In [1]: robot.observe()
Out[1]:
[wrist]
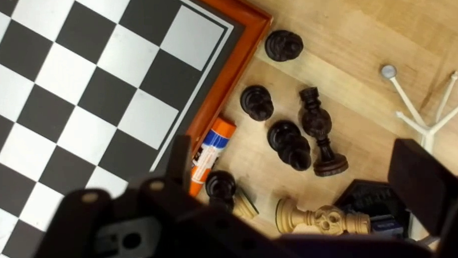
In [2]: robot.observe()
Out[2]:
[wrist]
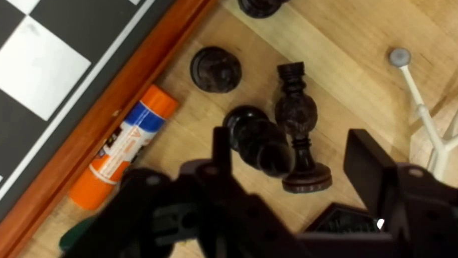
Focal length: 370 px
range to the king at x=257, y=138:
178 mm
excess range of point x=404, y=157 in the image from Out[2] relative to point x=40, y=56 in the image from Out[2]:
61 mm
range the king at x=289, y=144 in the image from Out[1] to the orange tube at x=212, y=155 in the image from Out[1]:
75 mm
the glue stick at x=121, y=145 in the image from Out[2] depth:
208 mm
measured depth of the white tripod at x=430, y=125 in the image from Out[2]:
228 mm
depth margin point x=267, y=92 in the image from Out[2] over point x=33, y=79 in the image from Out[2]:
38 mm
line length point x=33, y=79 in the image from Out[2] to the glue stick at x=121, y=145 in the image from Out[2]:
58 mm
